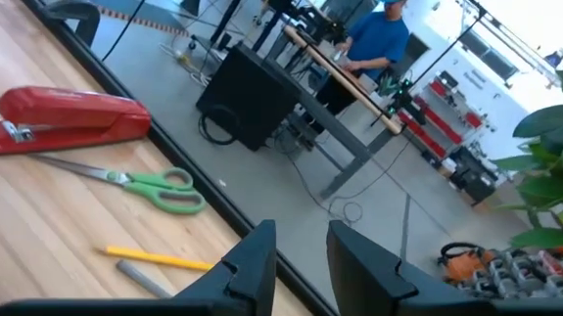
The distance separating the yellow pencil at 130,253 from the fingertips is 26.1 cm.
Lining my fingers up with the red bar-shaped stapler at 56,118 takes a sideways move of 23.3 cm left.
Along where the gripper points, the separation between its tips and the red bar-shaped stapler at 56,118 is 22.5 cm.
